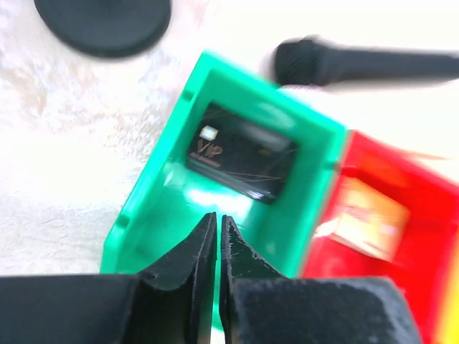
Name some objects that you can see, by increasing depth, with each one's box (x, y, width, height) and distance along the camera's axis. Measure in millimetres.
1. red plastic bin: [303, 131, 156, 213], 233 mm
2. black round disc: [34, 0, 137, 57], 236 mm
3. black card: [187, 103, 111, 101], 241 mm
4. green plastic bin: [100, 52, 246, 225], 244 mm
5. black microphone: [274, 37, 185, 49], 244 mm
6. orange card: [332, 178, 77, 83], 256 mm

